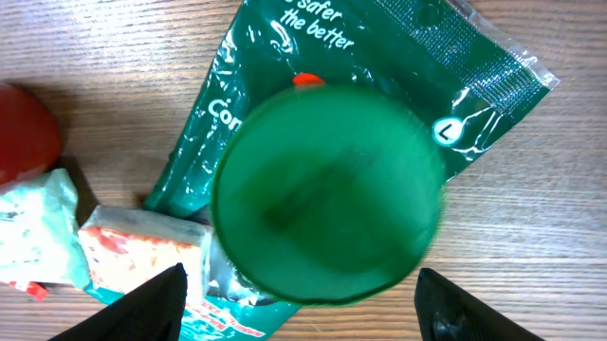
1. Is the green pouch @ (418, 50) right of the gripper or left of it?
right
2. What is the remaining forward travel for the fingers to reach the green pouch @ (418, 50)?
7.7 cm
